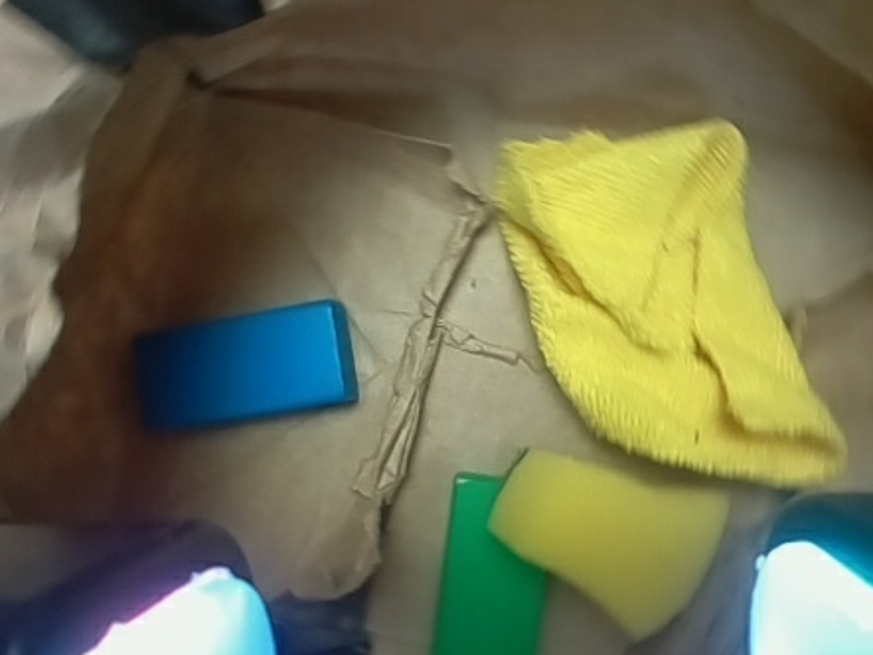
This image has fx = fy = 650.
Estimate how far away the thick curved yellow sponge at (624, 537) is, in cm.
16.8
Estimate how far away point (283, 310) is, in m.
0.184
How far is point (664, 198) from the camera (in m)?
0.170
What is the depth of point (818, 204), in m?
0.188
